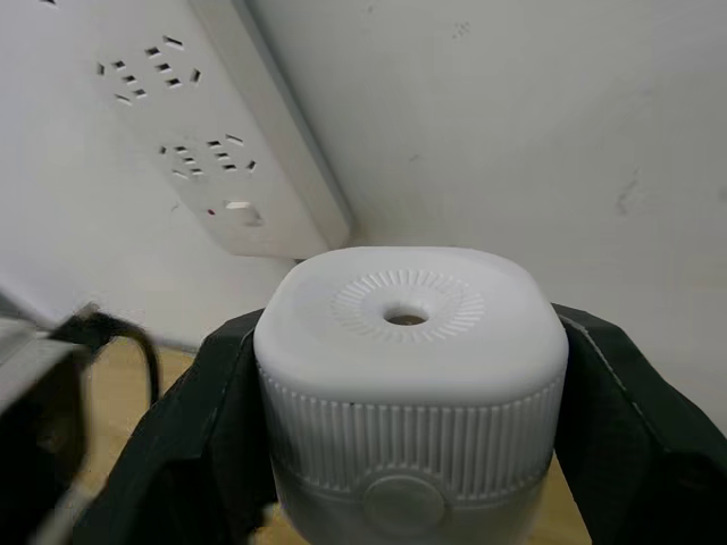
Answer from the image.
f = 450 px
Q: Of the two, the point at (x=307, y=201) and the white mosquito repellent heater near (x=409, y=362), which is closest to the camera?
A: white mosquito repellent heater near (x=409, y=362)
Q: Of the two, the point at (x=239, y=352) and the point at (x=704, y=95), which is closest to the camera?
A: point at (x=239, y=352)
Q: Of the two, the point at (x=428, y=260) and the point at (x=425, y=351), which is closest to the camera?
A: point at (x=425, y=351)
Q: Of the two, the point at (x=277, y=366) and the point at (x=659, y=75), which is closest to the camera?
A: point at (x=277, y=366)
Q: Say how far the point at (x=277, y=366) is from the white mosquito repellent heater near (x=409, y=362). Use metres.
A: 0.020
